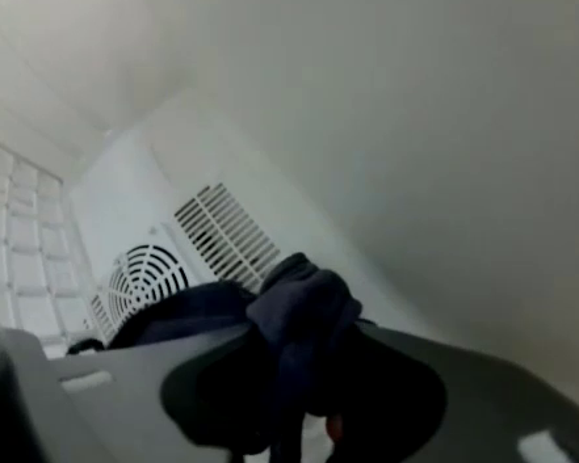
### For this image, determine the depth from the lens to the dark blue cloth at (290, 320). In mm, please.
90 millimeters.

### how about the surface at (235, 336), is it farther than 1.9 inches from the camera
Yep.

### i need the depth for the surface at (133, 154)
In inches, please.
6.2 inches.

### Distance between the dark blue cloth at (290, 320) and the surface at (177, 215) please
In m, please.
0.110 meters.

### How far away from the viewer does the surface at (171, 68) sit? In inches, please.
5.5 inches.

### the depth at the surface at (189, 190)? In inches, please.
5.6 inches.

